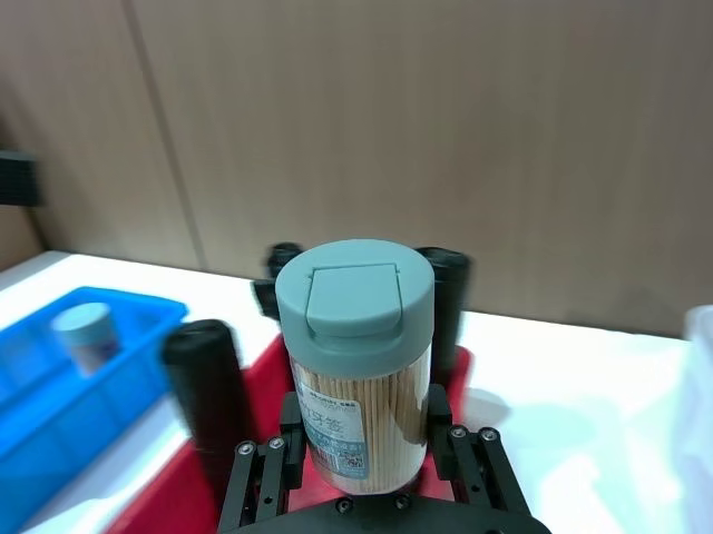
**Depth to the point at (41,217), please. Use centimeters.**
I'd estimate 79.0 cm.

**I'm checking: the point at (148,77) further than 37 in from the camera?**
No.

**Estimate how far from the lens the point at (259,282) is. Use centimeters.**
Around 34.8 cm.

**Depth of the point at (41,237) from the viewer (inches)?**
I'd say 32.3 in.

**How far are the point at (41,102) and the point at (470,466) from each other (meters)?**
Approximately 0.789 m.

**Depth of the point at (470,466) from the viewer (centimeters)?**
Estimated at 12.3 cm.

